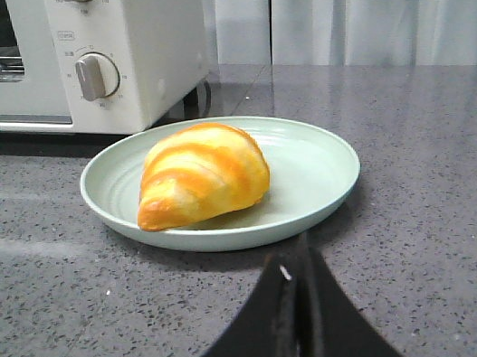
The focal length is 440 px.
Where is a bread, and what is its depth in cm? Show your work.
Location: (204, 176)
Endpoints: (141, 190), (262, 154)
Size in pixels = sqrt((262 - 141)**2 + (190 - 154)**2) = 126 px
Physical size ~ 8.0 cm
Depth = focal length * physical size / size in pixels = 440 * 8.0 / 126 = 27.9 cm
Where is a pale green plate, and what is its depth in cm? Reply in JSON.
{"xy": [319, 170], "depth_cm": 36.1}
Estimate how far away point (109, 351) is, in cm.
20.8
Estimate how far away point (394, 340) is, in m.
0.210
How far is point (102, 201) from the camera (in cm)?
30.1
